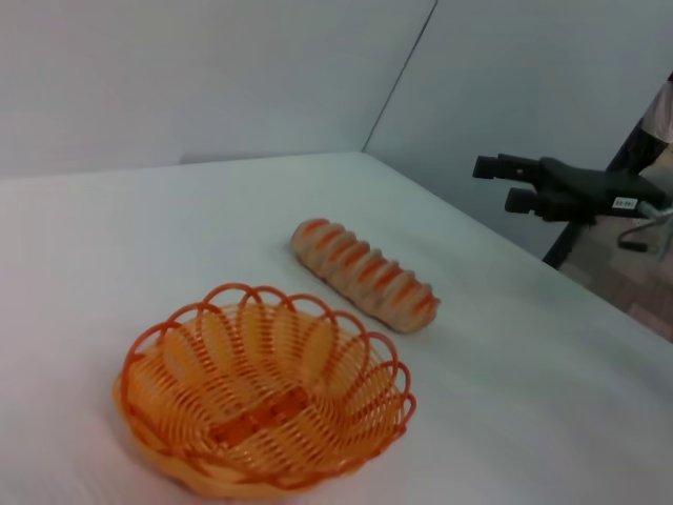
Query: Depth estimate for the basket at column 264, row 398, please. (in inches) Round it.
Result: 15 in
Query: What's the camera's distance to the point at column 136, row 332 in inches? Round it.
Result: 15 in
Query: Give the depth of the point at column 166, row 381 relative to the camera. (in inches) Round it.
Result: 13 in
